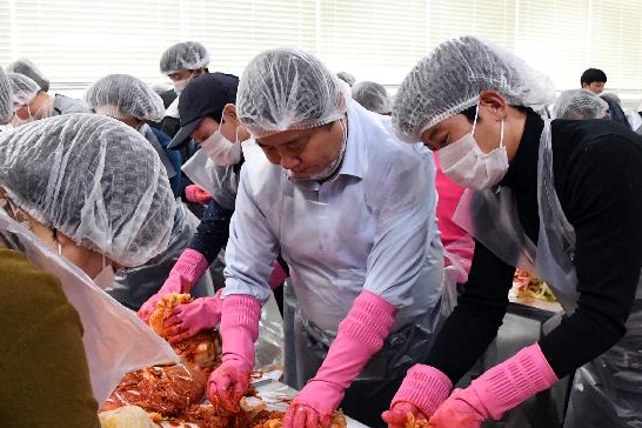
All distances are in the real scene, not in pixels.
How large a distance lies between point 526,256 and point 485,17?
34.8 ft

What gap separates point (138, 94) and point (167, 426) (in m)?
3.29

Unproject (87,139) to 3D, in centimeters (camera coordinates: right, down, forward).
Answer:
(-43, -14, 139)

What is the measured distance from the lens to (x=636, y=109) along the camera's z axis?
49.1ft

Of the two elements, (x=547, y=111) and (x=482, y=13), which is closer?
(x=547, y=111)

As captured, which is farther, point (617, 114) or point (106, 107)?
point (617, 114)

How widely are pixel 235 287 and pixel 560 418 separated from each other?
1.82 metres

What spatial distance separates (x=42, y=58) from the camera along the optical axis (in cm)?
770

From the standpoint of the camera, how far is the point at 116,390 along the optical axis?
2486mm

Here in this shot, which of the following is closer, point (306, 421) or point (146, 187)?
point (146, 187)

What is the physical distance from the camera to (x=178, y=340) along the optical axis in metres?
2.61

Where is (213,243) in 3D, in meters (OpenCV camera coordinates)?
(-0.49, 0.14, 3.40)

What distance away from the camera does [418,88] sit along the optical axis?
211 centimetres

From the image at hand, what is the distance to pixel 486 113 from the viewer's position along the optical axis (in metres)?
2.11

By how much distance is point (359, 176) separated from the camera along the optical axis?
2.53 meters

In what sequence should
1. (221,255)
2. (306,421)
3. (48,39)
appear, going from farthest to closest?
(48,39) → (221,255) → (306,421)

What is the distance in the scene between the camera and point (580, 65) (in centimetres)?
1381

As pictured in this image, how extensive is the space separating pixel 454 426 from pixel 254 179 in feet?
3.86

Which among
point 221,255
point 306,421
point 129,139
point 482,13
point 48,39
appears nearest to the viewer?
point 129,139

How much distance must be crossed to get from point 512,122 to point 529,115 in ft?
0.21

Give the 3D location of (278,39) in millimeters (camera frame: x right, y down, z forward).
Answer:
(-544, -2183, 9612)

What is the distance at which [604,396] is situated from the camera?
2.30 m

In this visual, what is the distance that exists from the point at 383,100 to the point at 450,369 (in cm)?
436
